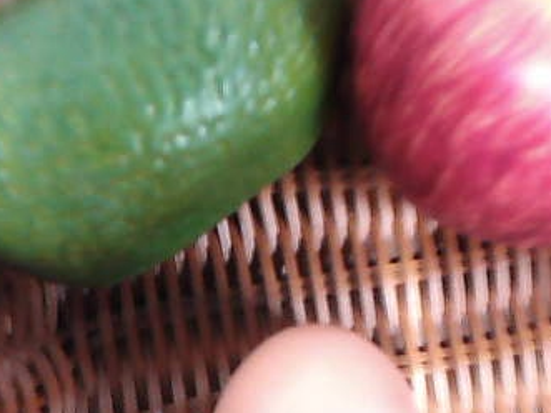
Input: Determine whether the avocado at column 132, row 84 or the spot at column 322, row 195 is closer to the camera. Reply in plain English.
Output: The avocado at column 132, row 84 and the spot at column 322, row 195 differ in depth, and the closer of them is the avocado at column 132, row 84.
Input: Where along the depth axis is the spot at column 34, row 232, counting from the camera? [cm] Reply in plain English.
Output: The depth of the spot at column 34, row 232 is 12.8cm.
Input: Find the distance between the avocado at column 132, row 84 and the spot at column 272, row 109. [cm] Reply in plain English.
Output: The vector from the avocado at column 132, row 84 to the spot at column 272, row 109 has a length of 2.4cm.
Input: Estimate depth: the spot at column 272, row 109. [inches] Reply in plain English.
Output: Along the camera's viewing axis, the spot at column 272, row 109 is 5.2in out.
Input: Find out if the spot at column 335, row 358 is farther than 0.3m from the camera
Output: nope
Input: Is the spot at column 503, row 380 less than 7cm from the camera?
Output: nope
